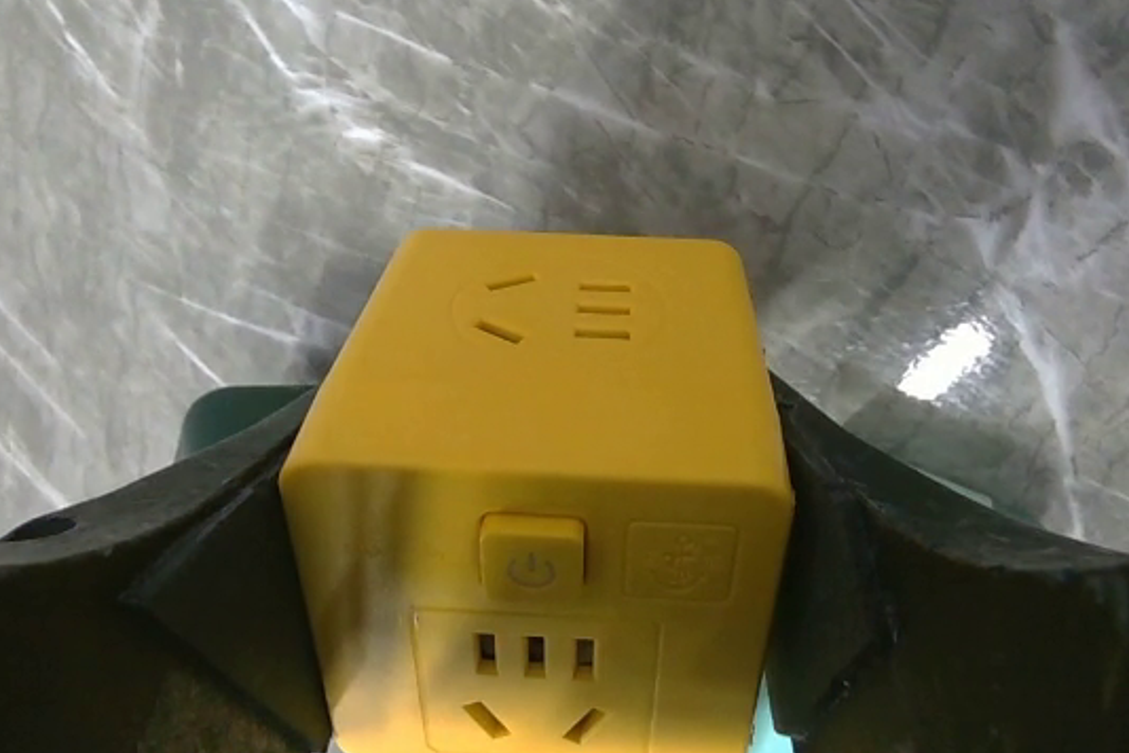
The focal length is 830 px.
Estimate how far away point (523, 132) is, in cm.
16.7
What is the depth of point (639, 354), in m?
0.107
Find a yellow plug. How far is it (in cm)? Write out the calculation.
Location: (535, 487)
Endpoints: (281, 487), (790, 517)
Size in pixels = sqrt((790 - 281)^2 + (517 - 487)^2) = 510 px
Physical size: about 5.7 cm
Distance = focal length * physical size / size in pixels = 830 * 5.7 / 510 = 9.3 cm
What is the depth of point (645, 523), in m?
0.090
